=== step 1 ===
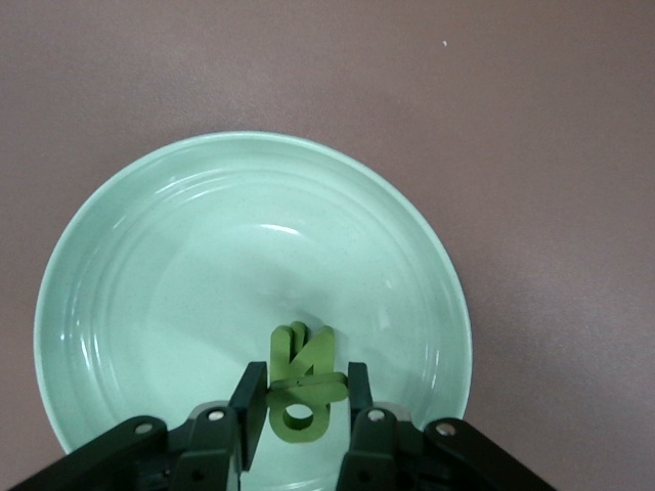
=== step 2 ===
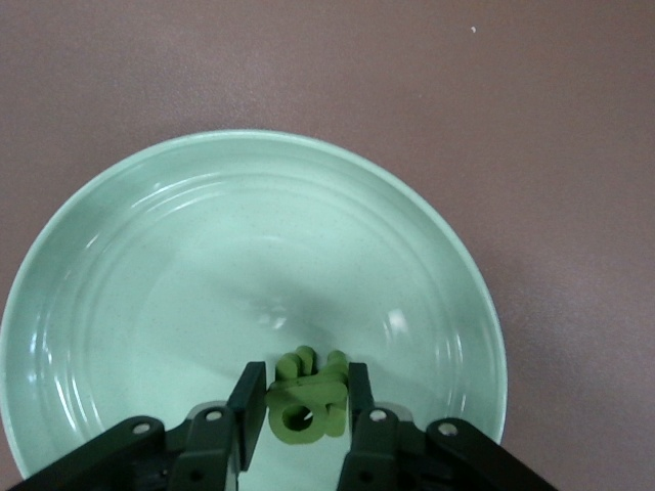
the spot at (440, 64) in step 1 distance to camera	19.0 centimeters
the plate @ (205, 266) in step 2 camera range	17.4 centimeters
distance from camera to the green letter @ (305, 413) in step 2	15.7 centimeters
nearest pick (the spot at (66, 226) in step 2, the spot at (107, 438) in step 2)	the spot at (107, 438) in step 2
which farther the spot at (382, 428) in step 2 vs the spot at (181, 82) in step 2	the spot at (181, 82) in step 2
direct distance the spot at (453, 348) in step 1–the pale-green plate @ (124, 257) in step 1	16.4 centimeters
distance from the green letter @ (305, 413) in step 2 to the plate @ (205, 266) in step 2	7.5 centimeters
